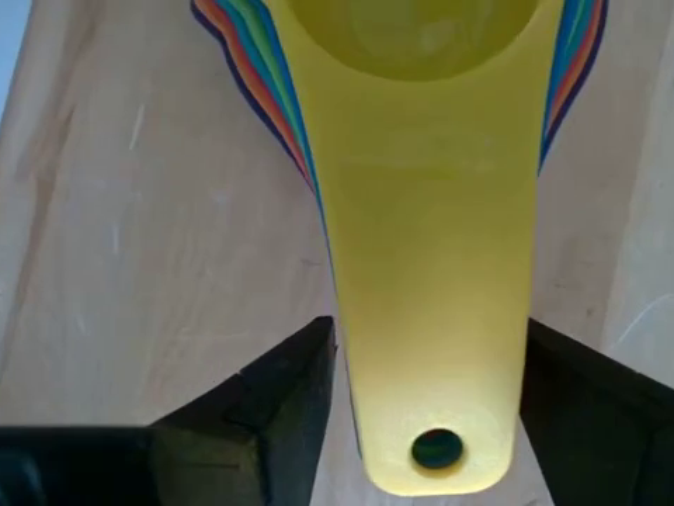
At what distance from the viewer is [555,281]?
0.457 ft

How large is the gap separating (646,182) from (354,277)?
0.401 feet

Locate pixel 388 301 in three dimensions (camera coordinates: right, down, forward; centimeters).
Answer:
(0.8, 0.7, 7.0)

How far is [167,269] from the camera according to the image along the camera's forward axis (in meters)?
0.151

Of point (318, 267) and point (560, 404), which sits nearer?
point (560, 404)

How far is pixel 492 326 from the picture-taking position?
0.234ft

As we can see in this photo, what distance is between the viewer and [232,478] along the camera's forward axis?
0.166ft

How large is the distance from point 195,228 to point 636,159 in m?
0.144

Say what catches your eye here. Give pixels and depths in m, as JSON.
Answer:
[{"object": "yellow cup", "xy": [413, 28], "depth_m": 0.056}, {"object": "yellow handle", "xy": [430, 281], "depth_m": 0.068}]

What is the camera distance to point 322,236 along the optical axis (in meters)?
0.147

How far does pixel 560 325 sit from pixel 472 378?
0.261ft

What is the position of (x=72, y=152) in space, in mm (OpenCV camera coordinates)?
(-86, -33, 156)

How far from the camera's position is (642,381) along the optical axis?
2.61 inches

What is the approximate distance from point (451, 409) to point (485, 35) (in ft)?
0.192

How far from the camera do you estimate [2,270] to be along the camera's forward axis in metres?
0.156

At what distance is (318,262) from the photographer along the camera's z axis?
0.147 metres

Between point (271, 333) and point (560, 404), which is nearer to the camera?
point (560, 404)

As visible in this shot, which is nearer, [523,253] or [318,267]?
[523,253]
